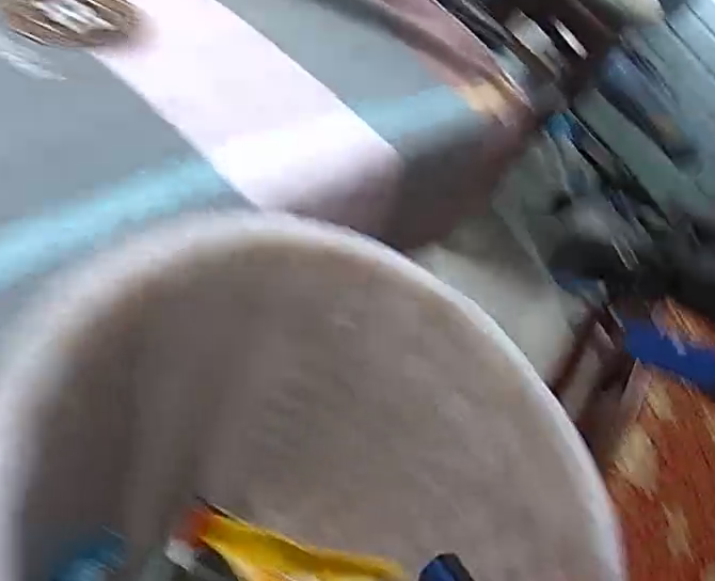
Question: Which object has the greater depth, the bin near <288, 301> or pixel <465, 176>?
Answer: The farther one is pixel <465, 176>.

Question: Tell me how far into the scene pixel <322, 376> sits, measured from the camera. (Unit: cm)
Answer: The camera is 33.0 cm from pixel <322, 376>.

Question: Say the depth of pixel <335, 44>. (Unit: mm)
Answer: The depth is 446 mm.

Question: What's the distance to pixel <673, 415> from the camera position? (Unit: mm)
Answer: Its depth is about 634 mm.

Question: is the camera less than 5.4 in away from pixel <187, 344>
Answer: No

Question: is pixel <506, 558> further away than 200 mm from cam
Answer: Yes

